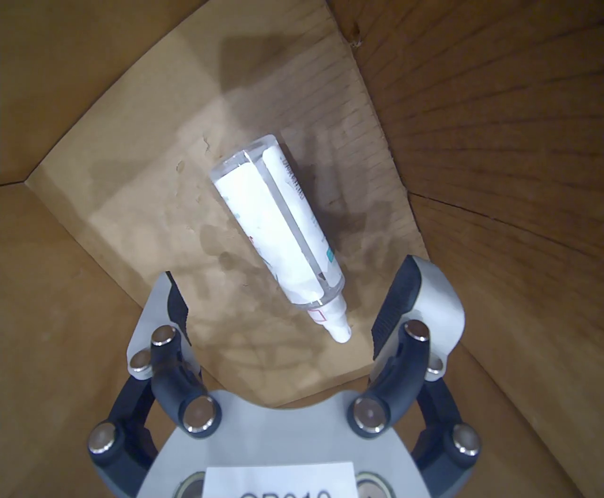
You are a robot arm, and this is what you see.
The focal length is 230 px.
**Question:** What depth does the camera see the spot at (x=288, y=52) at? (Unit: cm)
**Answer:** 11.6

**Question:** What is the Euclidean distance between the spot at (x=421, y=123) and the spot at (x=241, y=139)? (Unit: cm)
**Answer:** 9.6

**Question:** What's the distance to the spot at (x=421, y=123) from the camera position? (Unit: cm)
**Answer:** 9.1

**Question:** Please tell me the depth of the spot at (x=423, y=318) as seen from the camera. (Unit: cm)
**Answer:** 8.1

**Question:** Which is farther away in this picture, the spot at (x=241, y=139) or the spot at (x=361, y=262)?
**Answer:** spot at (x=361, y=262)

